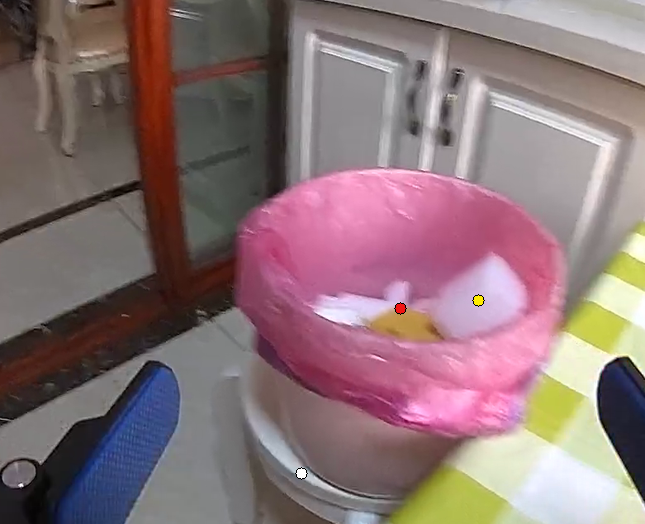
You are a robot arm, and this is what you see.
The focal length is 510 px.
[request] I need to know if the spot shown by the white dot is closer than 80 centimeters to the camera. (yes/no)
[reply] Yes
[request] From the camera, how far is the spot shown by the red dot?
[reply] About 43.5 centimeters.
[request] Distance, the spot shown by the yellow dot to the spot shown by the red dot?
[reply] approx 8.6 centimeters
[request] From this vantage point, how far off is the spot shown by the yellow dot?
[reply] 36.5 centimeters from the camera.
